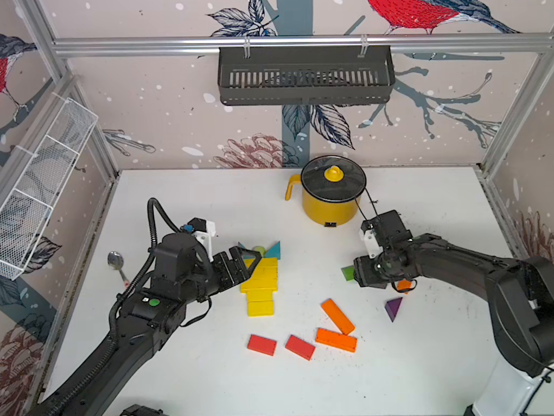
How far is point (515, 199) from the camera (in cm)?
112.9
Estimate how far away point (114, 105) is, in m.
1.093
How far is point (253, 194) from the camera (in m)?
1.127
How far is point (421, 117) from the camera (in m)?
1.144
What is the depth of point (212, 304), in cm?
71.4
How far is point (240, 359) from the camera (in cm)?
86.3
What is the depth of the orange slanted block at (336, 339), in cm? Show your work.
Physical span ≈ 9.2 cm
Edges: (315, 333), (356, 345)
Span in pixels = √((356 - 315)² + (345 - 333)²) = 43 px
Focal length ≈ 390 px
Depth = focal length · physical span / span in pixels = 390 · 9.2 / 43 = 83.4 cm
